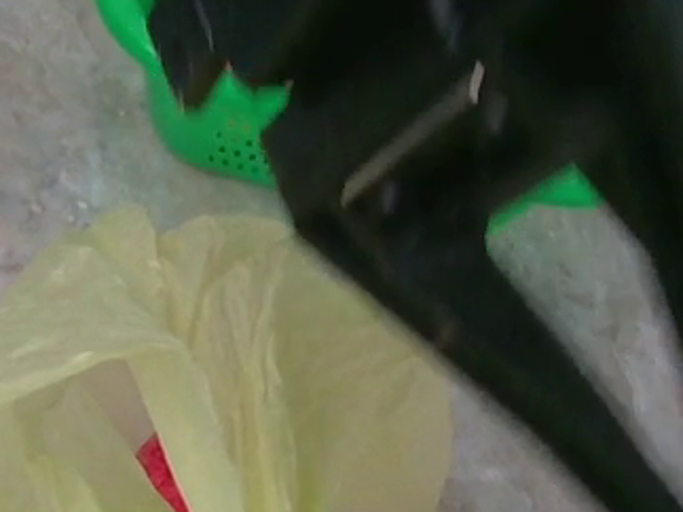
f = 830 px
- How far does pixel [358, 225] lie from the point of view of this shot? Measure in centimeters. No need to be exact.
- 11 centimeters
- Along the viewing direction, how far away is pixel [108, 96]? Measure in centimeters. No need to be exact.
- 43 centimeters
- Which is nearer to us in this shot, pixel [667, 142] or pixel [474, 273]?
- pixel [667, 142]
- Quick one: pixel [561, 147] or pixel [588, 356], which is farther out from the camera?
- pixel [588, 356]
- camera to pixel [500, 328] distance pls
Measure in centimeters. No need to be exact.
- 11 centimeters
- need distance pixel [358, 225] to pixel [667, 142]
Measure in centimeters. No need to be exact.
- 4 centimeters
